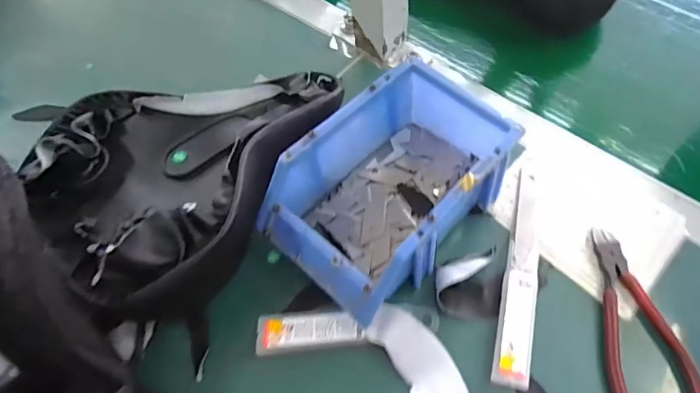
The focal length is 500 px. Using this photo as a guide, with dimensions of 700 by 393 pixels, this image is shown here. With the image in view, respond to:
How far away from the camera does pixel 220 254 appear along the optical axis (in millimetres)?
349

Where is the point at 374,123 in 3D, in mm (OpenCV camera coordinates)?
(23, -61, 412)

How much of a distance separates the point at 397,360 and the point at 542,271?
0.131m

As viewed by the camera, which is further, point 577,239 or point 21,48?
point 21,48

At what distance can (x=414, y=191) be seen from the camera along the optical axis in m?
0.419

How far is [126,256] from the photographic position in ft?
1.082

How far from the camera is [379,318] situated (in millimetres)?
358

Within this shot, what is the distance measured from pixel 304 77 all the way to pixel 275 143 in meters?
0.086

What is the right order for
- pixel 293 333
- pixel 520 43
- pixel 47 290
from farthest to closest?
1. pixel 520 43
2. pixel 293 333
3. pixel 47 290

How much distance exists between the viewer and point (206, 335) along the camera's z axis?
379 mm

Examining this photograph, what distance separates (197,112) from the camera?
0.423 metres

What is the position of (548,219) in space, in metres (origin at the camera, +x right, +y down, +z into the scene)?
(0.167, 0.020, 0.392)

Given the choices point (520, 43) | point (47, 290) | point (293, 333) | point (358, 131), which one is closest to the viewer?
point (47, 290)

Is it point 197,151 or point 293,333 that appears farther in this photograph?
point 197,151

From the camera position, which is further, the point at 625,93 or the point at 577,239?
the point at 625,93

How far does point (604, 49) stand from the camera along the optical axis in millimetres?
580

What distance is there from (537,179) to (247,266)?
24.9cm

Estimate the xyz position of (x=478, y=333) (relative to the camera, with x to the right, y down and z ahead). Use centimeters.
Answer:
(9.6, 10.1, 35.6)

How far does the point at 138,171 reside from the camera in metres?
0.411

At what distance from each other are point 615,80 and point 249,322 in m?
0.519

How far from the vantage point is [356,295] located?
34.1cm

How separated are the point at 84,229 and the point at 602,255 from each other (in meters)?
0.383

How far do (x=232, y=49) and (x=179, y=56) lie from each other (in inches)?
2.03
